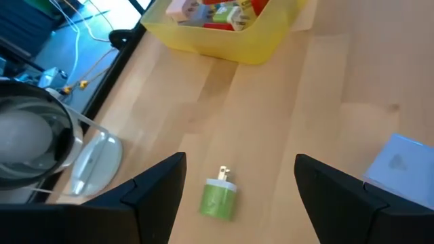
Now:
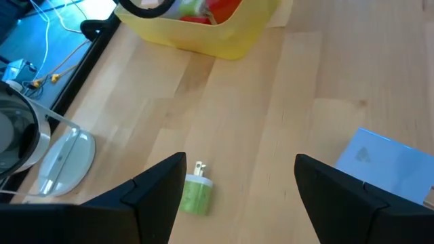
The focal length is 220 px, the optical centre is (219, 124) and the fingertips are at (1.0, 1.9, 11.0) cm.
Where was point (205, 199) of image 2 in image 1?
[230, 204]
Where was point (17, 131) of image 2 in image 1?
[54, 135]
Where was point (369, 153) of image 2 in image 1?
[403, 161]
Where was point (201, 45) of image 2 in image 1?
[223, 51]
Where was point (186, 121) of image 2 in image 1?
[210, 126]
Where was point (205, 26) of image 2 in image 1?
[227, 32]
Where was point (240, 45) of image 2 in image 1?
[263, 50]
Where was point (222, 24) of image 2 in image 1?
[244, 30]
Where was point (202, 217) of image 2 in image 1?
[226, 222]
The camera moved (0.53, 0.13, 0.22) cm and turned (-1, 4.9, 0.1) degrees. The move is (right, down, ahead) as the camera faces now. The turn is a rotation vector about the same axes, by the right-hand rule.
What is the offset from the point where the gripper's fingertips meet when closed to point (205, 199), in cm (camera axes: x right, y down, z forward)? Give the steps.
Match in image 1: (230, 204)
Lens distortion: small
Without the rotation = (230, 204) rotated by (1, -4.9, -0.1) degrees = (211, 200)
Parallax in x = 211 - 205 = 6 px, too small to triangulate
Depth ≈ 20.9 cm
Right of the camera = (x - centre x) * depth / focal length = (205 - 219) * 20.9 / 220 = -1.3 cm
Down from the camera = (y - centre y) * depth / focal length = (199 - 124) * 20.9 / 220 = 7.1 cm
Offset = (right, down, depth) - fingertips = (-1.3, 7.1, 20.9) - (1.0, 1.9, 11.0) = (-2.3, 5.2, 9.9) cm
Between the fingers? no
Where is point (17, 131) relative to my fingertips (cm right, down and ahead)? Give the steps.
Match in image 1: (54, 135)
Lens distortion: small
Without the rotation = (54, 135) rotated by (1, -4.9, -0.1) degrees = (23, 132)
Parallax in x = 23 - 17 = 6 px, too small to triangulate
Depth ≈ 23.7 cm
Right of the camera ≈ -22.0 cm
Down from the camera ≈ 0.8 cm
Offset = (right, down, depth) - fingertips = (-22.0, 0.8, 23.7) - (1.0, 1.9, 11.0) = (-23.0, -1.1, 12.7) cm
Between the fingers? no
